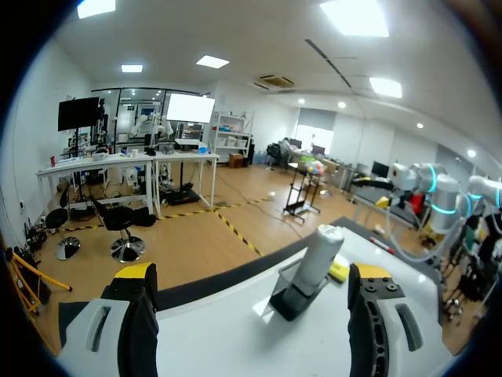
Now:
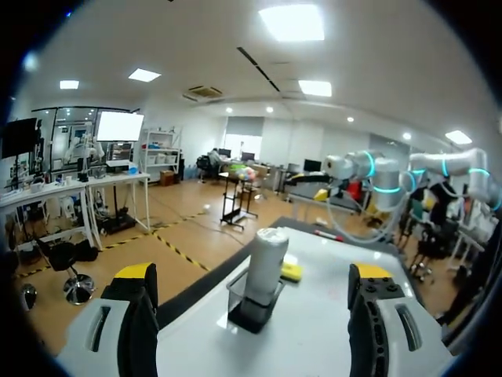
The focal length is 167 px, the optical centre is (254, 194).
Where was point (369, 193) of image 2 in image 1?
[429, 209]
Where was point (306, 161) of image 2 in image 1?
[374, 163]
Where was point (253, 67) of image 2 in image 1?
[323, 60]
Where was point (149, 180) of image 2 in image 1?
[218, 160]
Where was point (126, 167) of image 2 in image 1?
[196, 146]
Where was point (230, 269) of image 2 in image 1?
[283, 257]
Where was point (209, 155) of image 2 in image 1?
[279, 144]
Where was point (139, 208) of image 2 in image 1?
[204, 186]
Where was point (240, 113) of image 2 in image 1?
[312, 105]
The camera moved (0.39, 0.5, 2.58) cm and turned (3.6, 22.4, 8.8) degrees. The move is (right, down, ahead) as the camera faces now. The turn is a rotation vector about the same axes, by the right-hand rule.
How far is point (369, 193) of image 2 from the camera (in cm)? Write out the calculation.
Same point in image 1: (429, 209)
Lens distortion: too large to triangulate
Depth ≈ 381.2 cm
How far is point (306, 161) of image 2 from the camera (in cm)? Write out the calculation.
Same point in image 1: (374, 163)
Lens distortion: too large to triangulate
Depth ≈ 431.0 cm
